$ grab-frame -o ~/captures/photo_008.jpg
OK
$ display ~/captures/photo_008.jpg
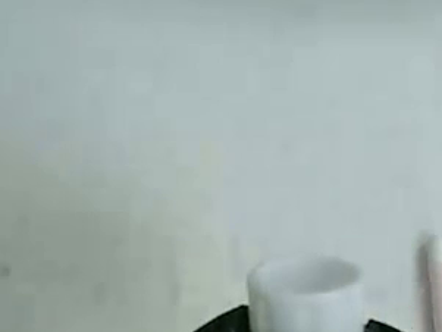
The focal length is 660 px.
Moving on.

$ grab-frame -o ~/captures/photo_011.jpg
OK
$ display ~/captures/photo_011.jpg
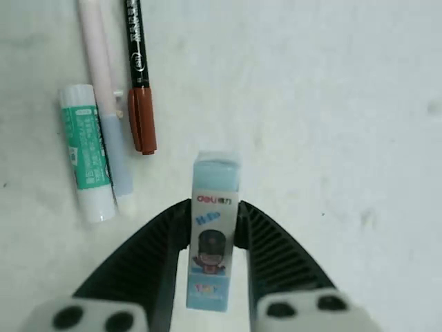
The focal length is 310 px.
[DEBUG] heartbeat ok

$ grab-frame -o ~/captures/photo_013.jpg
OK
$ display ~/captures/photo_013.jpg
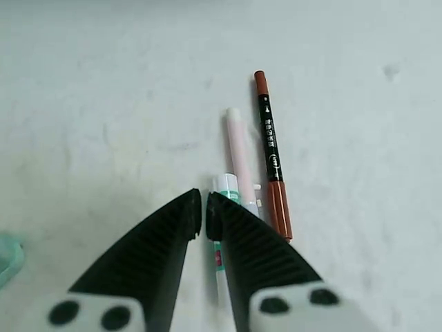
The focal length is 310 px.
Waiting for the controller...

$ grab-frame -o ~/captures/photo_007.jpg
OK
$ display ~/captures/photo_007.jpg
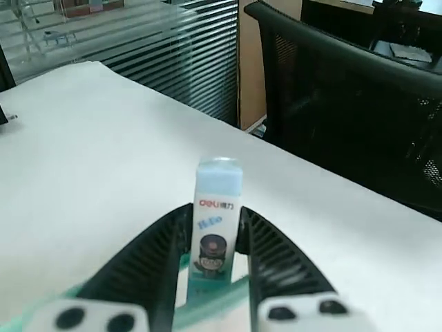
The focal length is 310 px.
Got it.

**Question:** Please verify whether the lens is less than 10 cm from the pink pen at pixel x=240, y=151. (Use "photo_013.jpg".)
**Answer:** No.

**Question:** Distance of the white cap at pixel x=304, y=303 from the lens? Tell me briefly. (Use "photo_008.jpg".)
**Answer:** 12.0 cm or so.

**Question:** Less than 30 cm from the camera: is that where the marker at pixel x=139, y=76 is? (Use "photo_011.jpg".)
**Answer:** Yes.

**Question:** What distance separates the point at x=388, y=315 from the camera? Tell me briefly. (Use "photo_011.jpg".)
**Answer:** 28.4 cm or so.

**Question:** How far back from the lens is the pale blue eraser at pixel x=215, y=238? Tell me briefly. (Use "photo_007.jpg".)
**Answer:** Estimated at 12.8 cm.

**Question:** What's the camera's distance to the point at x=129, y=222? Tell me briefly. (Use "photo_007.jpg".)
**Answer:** That's 36.1 cm.

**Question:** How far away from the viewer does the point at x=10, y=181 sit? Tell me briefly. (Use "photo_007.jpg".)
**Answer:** Approximately 38.8 cm.

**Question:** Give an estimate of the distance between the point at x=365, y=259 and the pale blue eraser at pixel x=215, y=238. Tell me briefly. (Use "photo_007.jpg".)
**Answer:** They're about 28.5 cm apart.

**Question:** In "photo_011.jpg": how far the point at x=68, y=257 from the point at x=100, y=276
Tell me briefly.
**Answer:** Roughly 16.8 cm in a straight line.

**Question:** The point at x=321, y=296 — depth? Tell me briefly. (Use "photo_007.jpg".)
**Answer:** Looks like 8.2 cm.

